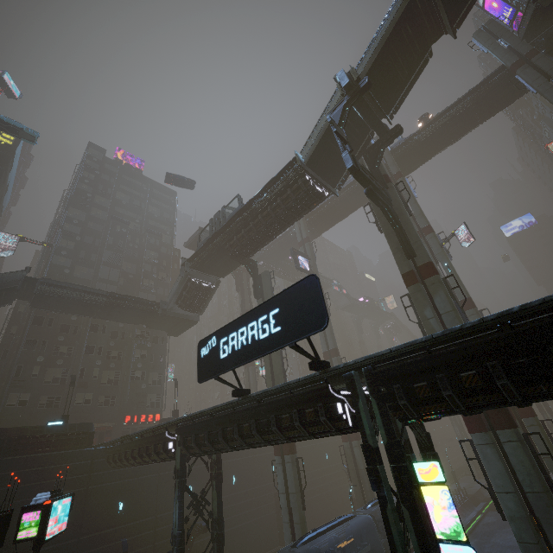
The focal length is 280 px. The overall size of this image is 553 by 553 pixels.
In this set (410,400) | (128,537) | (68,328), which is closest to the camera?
(410,400)

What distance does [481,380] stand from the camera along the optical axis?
24.3 feet

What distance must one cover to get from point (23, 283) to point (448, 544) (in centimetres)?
3675

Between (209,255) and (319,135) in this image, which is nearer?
(319,135)

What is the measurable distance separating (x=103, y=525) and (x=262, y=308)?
2635 cm

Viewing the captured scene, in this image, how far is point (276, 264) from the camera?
56969 mm

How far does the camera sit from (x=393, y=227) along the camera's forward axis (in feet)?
68.6

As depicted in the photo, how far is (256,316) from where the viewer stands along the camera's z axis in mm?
11109

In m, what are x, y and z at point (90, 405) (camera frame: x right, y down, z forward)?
(-22.54, 15.64, 33.47)

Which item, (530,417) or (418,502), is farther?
(530,417)

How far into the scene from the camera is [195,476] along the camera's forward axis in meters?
29.1

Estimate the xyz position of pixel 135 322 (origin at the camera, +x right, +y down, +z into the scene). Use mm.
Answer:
(-18745, 6134, 36688)

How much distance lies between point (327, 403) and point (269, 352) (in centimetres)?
319

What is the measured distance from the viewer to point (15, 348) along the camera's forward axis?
34.2 m

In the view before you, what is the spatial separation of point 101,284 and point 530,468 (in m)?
47.8

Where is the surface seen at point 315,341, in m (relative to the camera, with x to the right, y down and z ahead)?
(10.23, 16.97, 71.94)

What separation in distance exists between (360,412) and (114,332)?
1615 inches

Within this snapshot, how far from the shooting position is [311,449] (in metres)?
41.5

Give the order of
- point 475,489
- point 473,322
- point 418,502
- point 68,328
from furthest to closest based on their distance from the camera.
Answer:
point 475,489
point 68,328
point 418,502
point 473,322

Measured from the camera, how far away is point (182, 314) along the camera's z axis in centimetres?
3681

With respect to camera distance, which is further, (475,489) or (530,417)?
(475,489)

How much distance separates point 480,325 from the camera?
752 centimetres

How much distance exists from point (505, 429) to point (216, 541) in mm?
17102
